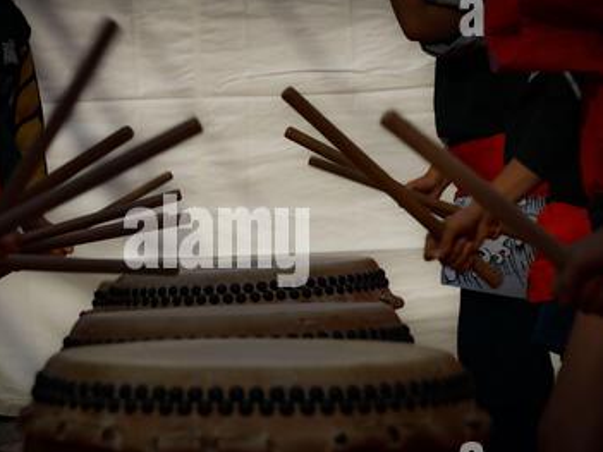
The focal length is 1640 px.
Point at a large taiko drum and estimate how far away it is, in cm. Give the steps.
Pixel: (249, 423)
Endpoints: (23, 423), (487, 423)
Apparent span = 487 - 23 = 464 px
Real span ~ 50.4 cm
Distance = focal length * real span / apparent span = 1640 * 50.4 / 464 = 178.1 cm
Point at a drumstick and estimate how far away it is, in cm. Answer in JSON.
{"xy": [52, 198], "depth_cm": 181.3}
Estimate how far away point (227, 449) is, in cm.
174.4
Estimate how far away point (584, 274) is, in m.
1.804
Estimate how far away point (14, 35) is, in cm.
257.9
